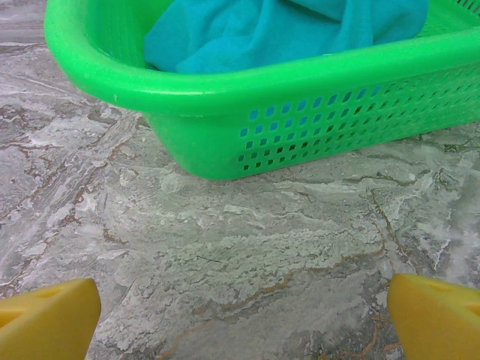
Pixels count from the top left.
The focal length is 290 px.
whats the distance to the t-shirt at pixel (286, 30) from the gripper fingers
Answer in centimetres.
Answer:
Approx. 14.0 centimeters
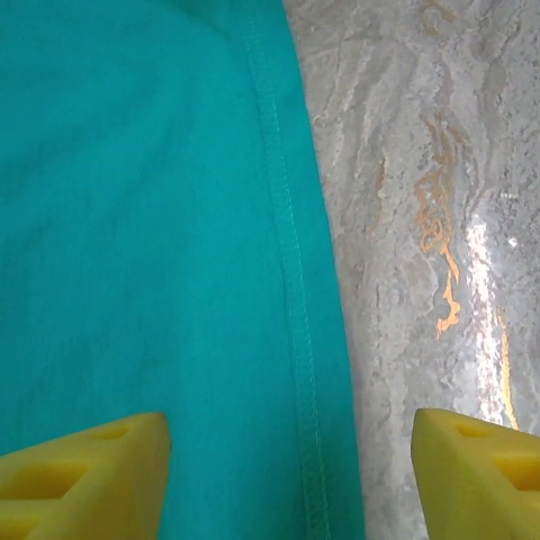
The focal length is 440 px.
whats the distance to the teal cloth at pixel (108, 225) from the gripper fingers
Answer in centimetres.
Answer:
Approx. 10.1 centimeters
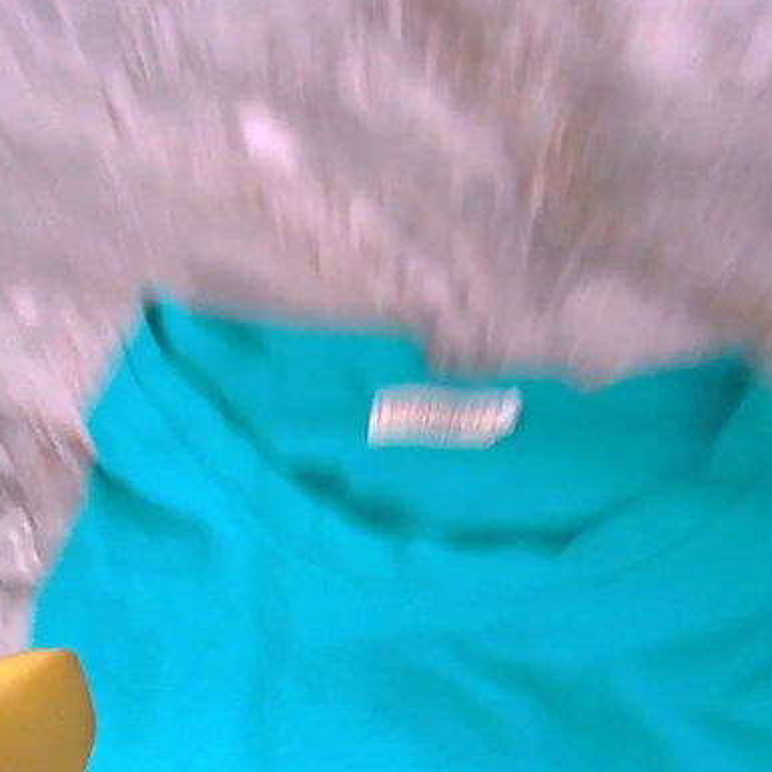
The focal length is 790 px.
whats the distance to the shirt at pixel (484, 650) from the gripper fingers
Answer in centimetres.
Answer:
Approx. 15.4 centimeters
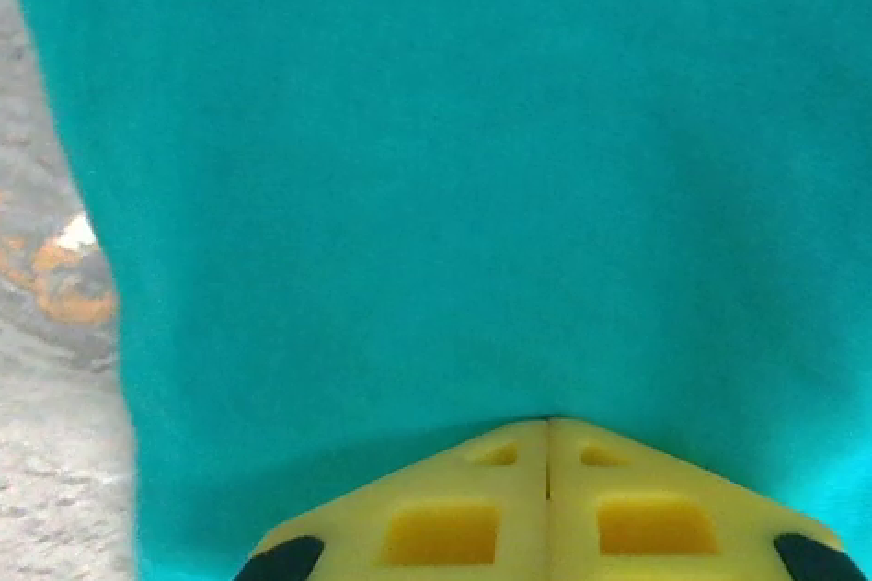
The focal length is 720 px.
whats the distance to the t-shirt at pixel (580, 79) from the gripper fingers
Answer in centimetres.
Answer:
Approx. 5.0 centimeters
